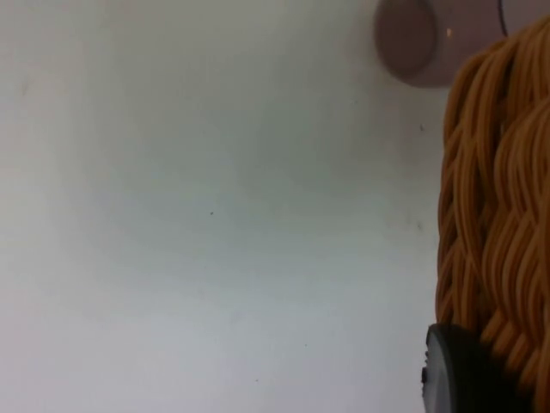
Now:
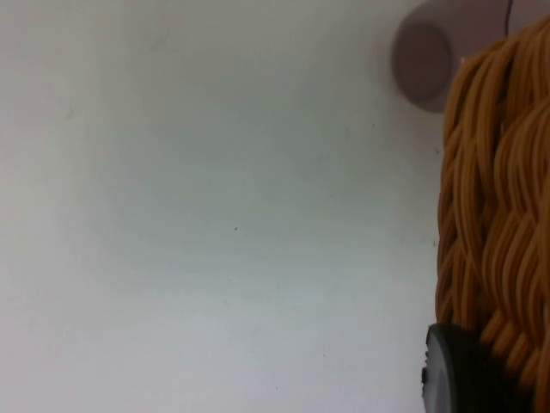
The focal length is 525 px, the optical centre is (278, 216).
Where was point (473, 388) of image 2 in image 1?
on the gripper
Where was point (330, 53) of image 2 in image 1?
[309, 24]
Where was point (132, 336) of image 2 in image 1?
[102, 331]
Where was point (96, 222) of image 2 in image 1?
[58, 208]
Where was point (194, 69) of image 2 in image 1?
[163, 40]
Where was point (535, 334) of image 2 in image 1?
on the gripper
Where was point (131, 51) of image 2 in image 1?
[92, 19]
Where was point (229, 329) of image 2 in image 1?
[207, 320]
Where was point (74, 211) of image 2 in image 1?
[33, 196]
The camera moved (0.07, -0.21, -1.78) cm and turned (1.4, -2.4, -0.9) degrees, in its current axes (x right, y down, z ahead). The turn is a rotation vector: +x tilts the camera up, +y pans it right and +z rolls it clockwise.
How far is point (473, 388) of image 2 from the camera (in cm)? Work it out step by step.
Same point in image 1: it moves with the camera, so can't triangulate
Estimated depth ≈ 9.0 cm
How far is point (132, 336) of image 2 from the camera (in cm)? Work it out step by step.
Same point in image 1: (102, 331)
Lens distortion: small
Corrected for the turn = (102, 331) rotated by (-1.4, 2.4, 0.9) degrees = (123, 340)
Disparity in x = 123 - 132 = -9 px, too small to triangulate
Estimated depth ≈ 27.8 cm
